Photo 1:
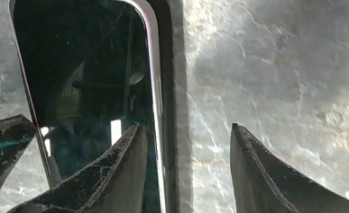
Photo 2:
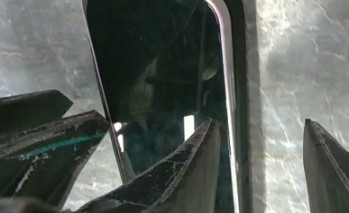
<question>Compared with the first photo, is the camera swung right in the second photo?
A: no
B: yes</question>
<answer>A</answer>
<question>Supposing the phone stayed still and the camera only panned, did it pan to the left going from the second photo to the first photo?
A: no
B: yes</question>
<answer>A</answer>
